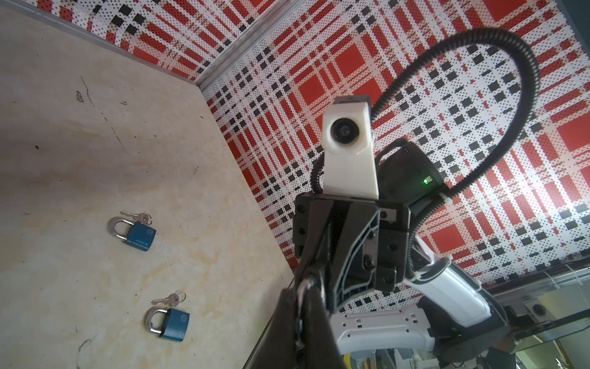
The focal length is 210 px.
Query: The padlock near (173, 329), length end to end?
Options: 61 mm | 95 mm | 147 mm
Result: 61 mm
